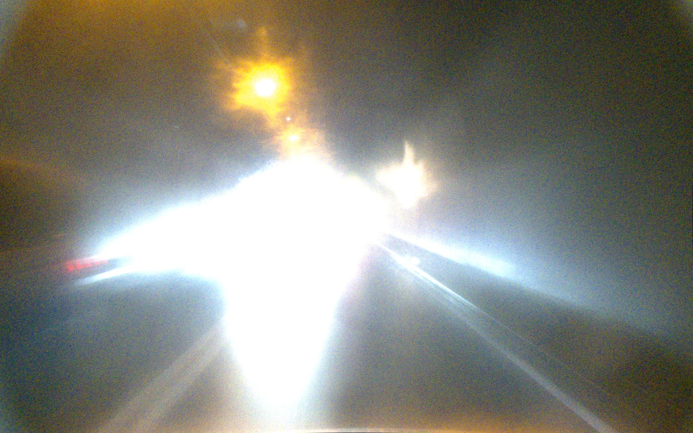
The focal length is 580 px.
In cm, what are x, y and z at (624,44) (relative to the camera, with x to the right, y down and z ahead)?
(333, -196, 712)

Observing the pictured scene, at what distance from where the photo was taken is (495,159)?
13.4m

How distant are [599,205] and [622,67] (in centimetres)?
195

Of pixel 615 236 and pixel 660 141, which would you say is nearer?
pixel 660 141

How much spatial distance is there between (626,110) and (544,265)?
3.48 meters

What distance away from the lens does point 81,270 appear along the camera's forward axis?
477 cm

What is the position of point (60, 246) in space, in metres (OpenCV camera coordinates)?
(-2.25, 0.24, 4.50)

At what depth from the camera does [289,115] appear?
71.0ft

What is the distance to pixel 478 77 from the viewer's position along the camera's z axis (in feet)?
44.0

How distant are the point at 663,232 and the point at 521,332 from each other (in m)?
1.99

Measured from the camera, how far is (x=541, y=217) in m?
10.5

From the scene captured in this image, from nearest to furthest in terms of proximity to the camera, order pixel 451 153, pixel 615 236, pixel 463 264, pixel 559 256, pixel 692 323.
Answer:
pixel 692 323, pixel 615 236, pixel 559 256, pixel 463 264, pixel 451 153

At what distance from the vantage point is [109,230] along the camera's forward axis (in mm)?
5401

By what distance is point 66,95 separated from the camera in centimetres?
1367

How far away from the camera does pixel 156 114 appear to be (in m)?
19.8

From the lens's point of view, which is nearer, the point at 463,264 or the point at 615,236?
the point at 615,236

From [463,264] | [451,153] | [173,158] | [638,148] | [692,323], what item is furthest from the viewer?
[173,158]

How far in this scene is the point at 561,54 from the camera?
29.8 ft

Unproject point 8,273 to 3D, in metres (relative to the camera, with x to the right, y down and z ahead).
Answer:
(-2.21, 0.37, 3.74)

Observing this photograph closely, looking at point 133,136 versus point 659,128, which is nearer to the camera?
point 659,128

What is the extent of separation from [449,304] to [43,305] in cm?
719

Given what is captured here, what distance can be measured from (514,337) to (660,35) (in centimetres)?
368

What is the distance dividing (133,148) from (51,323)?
15.6m
